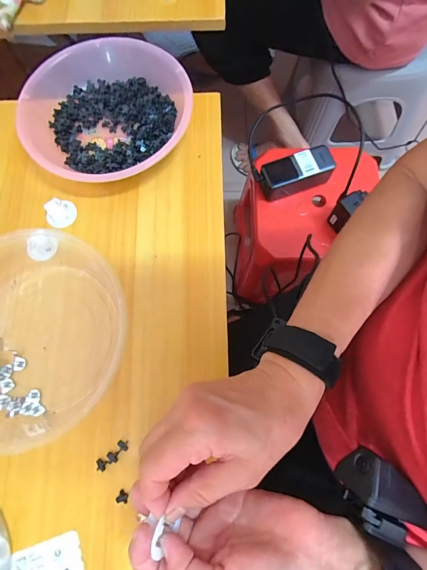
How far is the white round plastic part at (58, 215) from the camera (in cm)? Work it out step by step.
Edges: (45, 213), (77, 213)
Real size ~ 3.5 cm
Size in the image = 77 - 45 = 32 px
Focal length ~ 320 px
Distance = focal length * real size / size in the image = 320 * 3.5 / 32 = 35.0 cm
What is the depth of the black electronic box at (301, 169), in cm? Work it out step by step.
Edges: (259, 186), (333, 159)
Real size ~ 14.6 cm
Size in the image = sqrt((333 - 259)**2 + (186 - 159)**2) = 79 px
Distance = focal length * real size / size in the image = 320 * 14.6 / 79 = 59.1 cm
